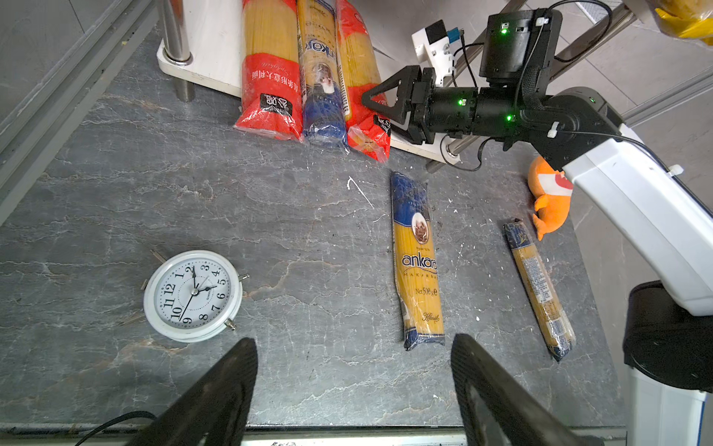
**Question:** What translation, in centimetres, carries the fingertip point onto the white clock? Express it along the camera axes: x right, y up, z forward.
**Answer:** [-16.5, -2.3, 16.2]

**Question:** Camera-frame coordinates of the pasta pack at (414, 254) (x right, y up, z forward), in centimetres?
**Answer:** [9.8, -6.6, 41.5]

